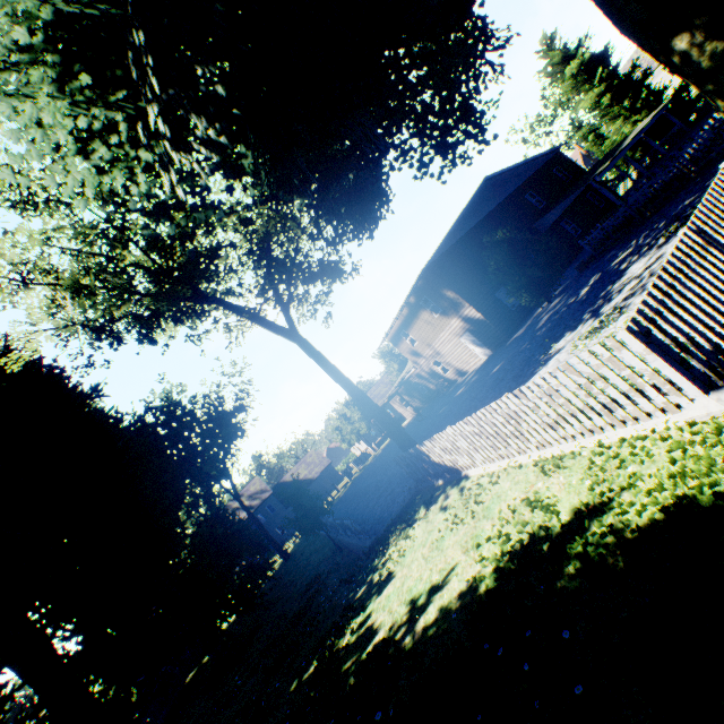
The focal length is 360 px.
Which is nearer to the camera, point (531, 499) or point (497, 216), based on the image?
point (531, 499)

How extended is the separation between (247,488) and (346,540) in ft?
170

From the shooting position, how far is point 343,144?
54.1 ft

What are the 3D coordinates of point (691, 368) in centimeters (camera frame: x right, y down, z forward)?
(380, 7, 418)

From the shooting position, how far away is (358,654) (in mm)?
6723

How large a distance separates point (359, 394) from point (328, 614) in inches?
420

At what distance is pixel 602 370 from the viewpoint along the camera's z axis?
4734mm

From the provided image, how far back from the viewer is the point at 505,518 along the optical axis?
5934 mm

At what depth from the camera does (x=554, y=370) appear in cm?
528

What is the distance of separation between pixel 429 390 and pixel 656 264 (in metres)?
24.3

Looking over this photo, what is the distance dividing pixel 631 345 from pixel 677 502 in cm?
173

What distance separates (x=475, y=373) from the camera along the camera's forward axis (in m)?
23.4

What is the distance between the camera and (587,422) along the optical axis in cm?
550

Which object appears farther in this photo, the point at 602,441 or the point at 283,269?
the point at 283,269

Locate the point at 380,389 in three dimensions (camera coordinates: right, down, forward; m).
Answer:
(3.76, 5.58, 72.88)

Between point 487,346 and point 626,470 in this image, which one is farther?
point 487,346

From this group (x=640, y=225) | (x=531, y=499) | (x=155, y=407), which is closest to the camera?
(x=531, y=499)

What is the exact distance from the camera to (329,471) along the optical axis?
2436 inches

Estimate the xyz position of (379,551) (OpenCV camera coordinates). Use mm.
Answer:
(516, 5574, 10648)

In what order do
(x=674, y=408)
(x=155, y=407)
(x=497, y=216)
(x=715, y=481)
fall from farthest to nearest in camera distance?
(x=155, y=407) → (x=497, y=216) → (x=674, y=408) → (x=715, y=481)

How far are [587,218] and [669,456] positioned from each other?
1241 inches

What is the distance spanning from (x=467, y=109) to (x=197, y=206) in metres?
10.7

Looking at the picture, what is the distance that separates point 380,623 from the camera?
6922 millimetres
